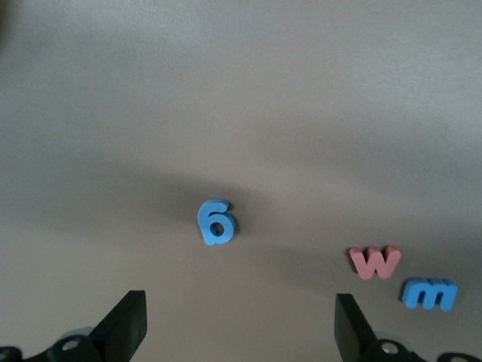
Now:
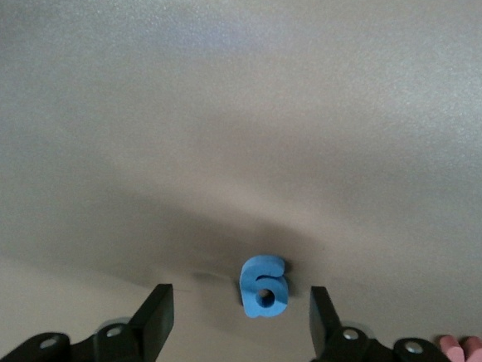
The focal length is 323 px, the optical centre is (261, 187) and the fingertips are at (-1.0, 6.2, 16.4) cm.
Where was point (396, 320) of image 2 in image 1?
[315, 239]
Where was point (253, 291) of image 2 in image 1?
[208, 225]
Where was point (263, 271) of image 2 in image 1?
[213, 209]
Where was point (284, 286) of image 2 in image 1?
[228, 218]
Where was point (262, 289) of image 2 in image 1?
[214, 223]
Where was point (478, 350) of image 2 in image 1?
[373, 253]
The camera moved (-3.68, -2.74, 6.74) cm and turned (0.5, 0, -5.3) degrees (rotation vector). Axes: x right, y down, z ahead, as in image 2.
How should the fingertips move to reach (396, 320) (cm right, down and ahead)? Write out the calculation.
Same point in image 1: (315, 239)
Lens distortion: small
Corrected for the turn = (315, 239) rotated by (-0.5, 0, 5.3) degrees = (310, 247)
Parallax in x = 310 − 396 = -86 px
Pixels from centre = 310 − 261 = 49 px
Depth = (focal length × move right − pixels from centre × move ahead) ÷ parallax = (323 × (-3.68) − 49 × 6.74) ÷ (-86) = (-1188.64 − 330.26) ÷ (-86) = -1518.9 ÷ (-86) = 17.7 cm
Right of the camera ≈ 7.5 cm
Down from the camera ≈ 7.4 cm
Offset = (right, down, depth) − fingertips = (7.5, 7.4, 17.7) − (-1.0, 6.2, 16.4) = (8.5, 1.2, 1.3) cm
If I closed now, would that point be between the fingertips? no
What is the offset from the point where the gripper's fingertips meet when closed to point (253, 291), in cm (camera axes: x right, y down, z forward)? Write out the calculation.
Same point in image 1: (208, 225)
Lens distortion: small
Corrected for the turn = (208, 225) rotated by (-0.5, 0, 5.3) degrees = (205, 223)
Parallax in y = 223 − 291 = -68 px
Pixels from centre = 223 − 187 = 36 px
Depth = (focal length × move down − pixels from centre × move ahead) ÷ parallax = (323 × (-2.74) − 36 × 6.74) ÷ (-68) = (-885.02 − 242.64) ÷ (-68) = -1127.66 ÷ (-68) = 16.6 cm
Right of the camera = (x − centre x) × depth ÷ focal length = (253 − 261) × 16.6 ÷ 323 = -0.4 cm
Down from the camera = (y − centre y) × depth ÷ focal length = (291 − 187) × 16.6 ÷ 323 = 5.3 cm
Offset = (right, down, depth) − fingertips = (-0.4, 5.3, 16.6) − (-1.0, 6.2, 16.4) = (0.6, -0.9, 0.2) cm
If I closed now, would that point be between the fingertips? yes
